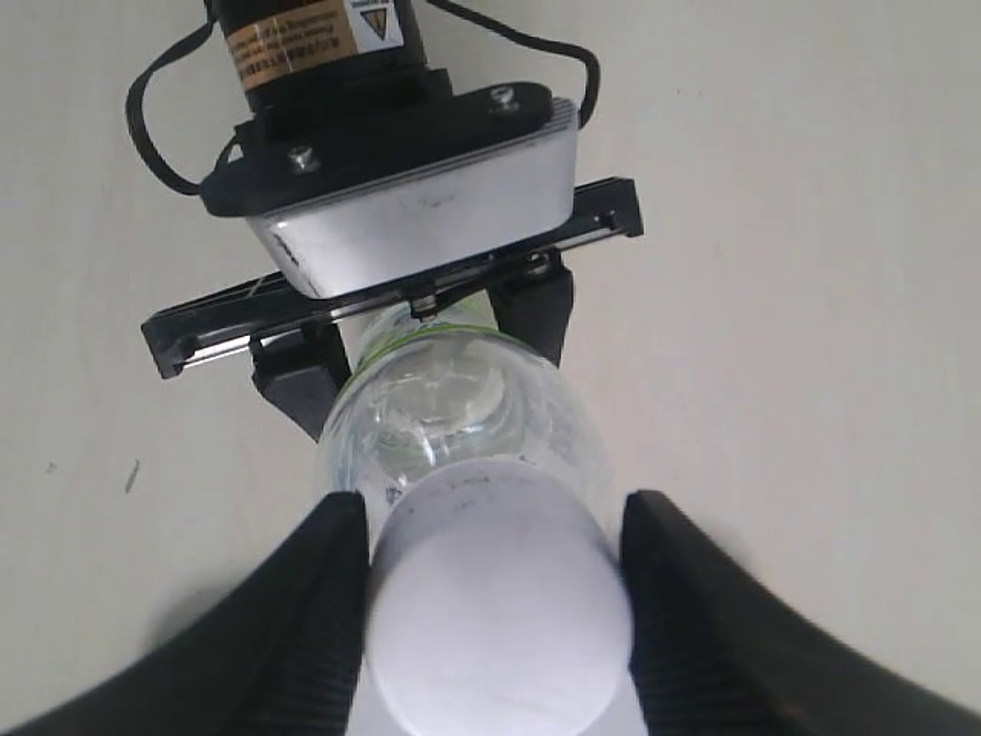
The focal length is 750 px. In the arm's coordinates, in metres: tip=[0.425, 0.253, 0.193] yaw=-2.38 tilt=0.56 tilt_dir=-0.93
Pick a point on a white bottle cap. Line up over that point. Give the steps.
White bottle cap: at (497, 606)
Spot straight below the gripper: (498, 550)
Offset right in the image: about -0.002 m
Offset up in the image: about -0.005 m
Image right, in the arm's axes = (cos(yaw), sin(yaw)) = (cos(-2.38), sin(-2.38)) = (-0.724, -0.690)
Image up, in the arm's axes = (-sin(yaw), cos(yaw)) = (0.690, -0.724)
Move = offset right * image right + offset up * image up = -0.002 * (-0.724, -0.690) + (-0.005) * (0.690, -0.724) = (-0.002, 0.005) m
Goal = tip + move = (0.425, 0.253) + (-0.002, 0.005) = (0.423, 0.258) m
Length of the move = sqrt((-0.002)^2 + 0.005^2) = 0.005 m
Already lined up (within 0.02 m)? 0.005 < 0.02, so yes
